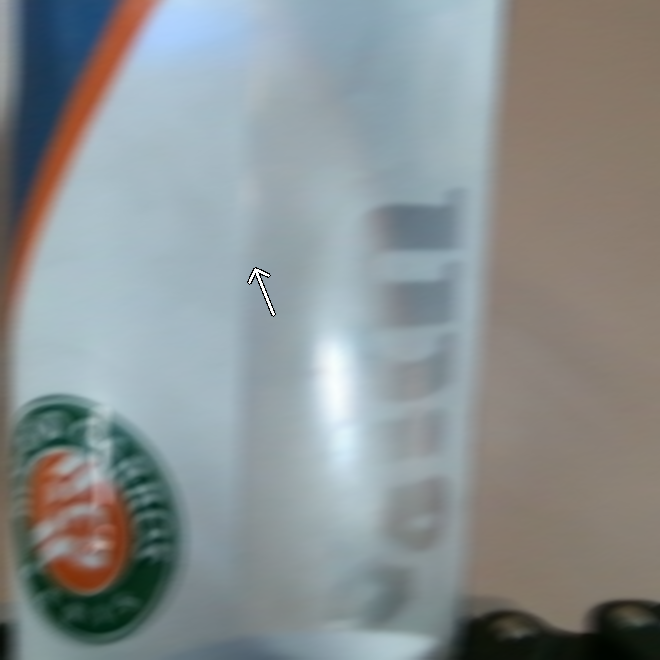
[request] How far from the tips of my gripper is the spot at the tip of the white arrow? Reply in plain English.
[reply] It measures 100 mm.
